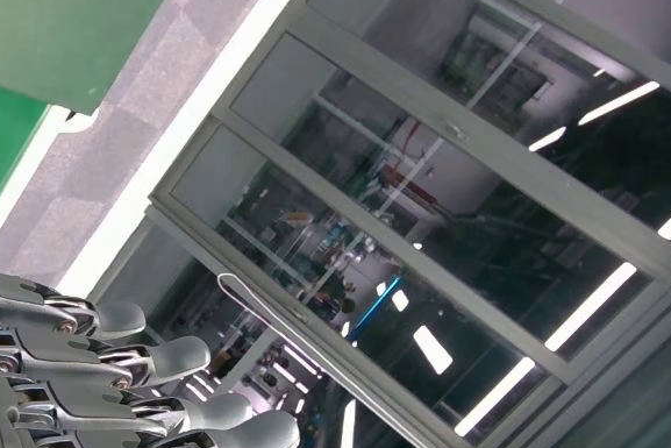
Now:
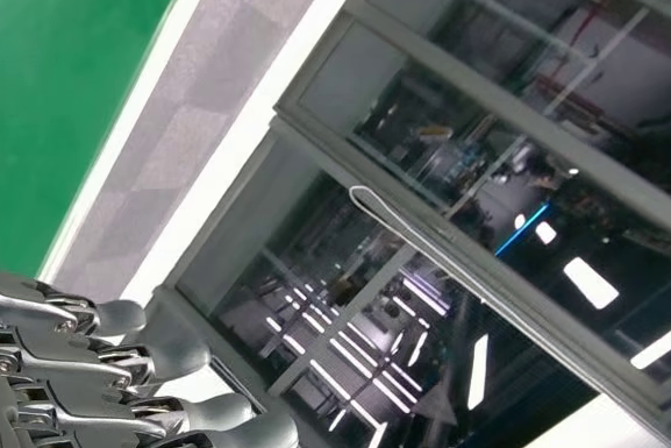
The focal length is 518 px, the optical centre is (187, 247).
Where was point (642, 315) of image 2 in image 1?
[459, 388]
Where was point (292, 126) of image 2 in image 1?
[165, 215]
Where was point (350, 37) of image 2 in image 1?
[217, 139]
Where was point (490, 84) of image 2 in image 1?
[332, 186]
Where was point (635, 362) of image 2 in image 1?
[457, 430]
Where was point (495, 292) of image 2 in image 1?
[345, 370]
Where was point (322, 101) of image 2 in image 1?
[193, 193]
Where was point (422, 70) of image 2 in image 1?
[280, 169]
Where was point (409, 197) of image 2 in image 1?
[270, 283]
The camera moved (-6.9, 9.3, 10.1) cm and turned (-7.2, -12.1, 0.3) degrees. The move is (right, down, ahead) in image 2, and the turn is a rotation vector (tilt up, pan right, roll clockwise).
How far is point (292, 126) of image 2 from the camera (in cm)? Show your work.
Match in image 1: (165, 215)
Lens distortion: small
With the camera's turn undone = (165, 215) rotated by (7.2, 12.1, -0.3) degrees = (276, 147)
Shift in y = 147 - 126 = 21 px
Pixels from centre = 147 - 247 = -100 px
Depth = (focal length * move down - pixels from centre * move ahead) / shift = (518 * 9.3 - (-100) * 10.1) / 21 = (4817.4 - (-1010)) / 21 = 5827.4 / 21 = 277.5 cm
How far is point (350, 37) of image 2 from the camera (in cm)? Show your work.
Match in image 1: (217, 139)
Lens distortion: small
With the camera's turn undone = (217, 139) rotated by (7.2, 12.1, -0.3) degrees = (332, 63)
Shift in y = 63 - 37 = 26 px
Pixels from centre = 63 - 247 = -184 px
Depth = (focal length * move down - pixels from centre * move ahead) / shift = (518 * 9.3 - (-184) * 10.1) / 26 = (4817.4 - (-1858.4)) / 26 = 6675.8 / 26 = 256.8 cm
